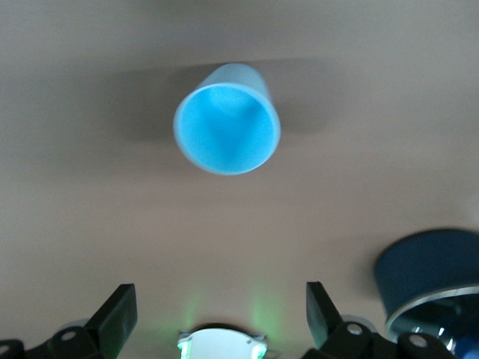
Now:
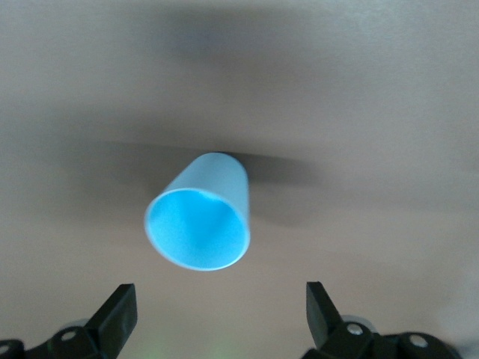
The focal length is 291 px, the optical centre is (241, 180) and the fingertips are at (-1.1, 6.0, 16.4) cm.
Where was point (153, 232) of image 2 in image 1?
[183, 136]
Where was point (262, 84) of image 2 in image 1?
out of view
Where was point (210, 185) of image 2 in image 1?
[235, 81]
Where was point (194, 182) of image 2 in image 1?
[218, 79]
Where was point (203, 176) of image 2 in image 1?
[225, 76]
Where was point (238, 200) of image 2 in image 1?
[261, 93]
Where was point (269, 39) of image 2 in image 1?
out of view
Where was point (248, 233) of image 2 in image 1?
[277, 125]
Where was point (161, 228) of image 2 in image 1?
[192, 131]
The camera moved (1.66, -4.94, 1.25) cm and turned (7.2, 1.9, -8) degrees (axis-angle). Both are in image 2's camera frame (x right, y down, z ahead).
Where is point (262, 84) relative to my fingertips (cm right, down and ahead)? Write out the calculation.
Match in image 1: out of view, so can't triangulate
Estimated depth ~ 23.1 cm
Right of the camera = (x - centre x) * depth / focal length = (262 - 241) * 23.1 / 291 = 1.7 cm
Down from the camera = (y - centre y) * depth / focal length = (84 - 180) * 23.1 / 291 = -7.6 cm
From the fingertips = (right, down, depth) - fingertips = (1.7, -7.6, 23.1) - (-1.1, 6.0, 16.4) = (2.8, -13.6, 6.7) cm
Would the fingertips close on that exact spot? no
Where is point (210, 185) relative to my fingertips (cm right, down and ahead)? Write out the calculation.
Match in image 1: (235, 81)
Lens distortion: small
Without the rotation = (235, 81) rotated by (-7.2, -1.9, 8) degrees = (237, 120)
Disparity in y = 120 - 185 = -65 px
Pixels from centre = 120 - 180 = -60 px
Depth = (focal length * move down - pixels from centre * move ahead) / disparity = (291 * (-4.94) - (-60) * 1.25) / (-65) = (-1437.54 - (-75)) / (-65) = -1362.54 / (-65) = 21.0 cm
Right of the camera = (x - centre x) * depth / focal length = (210 - 241) * 21.0 / 291 = -2.2 cm
Down from the camera = (y - centre y) * depth / focal length = (185 - 180) * 21.0 / 291 = 0.4 cm
From the fingertips = (right, down, depth) - fingertips = (-2.2, 0.4, 21.0) - (-1.1, 6.0, 16.4) = (-1.1, -5.6, 4.6) cm
Would the fingertips close on that exact spot? no
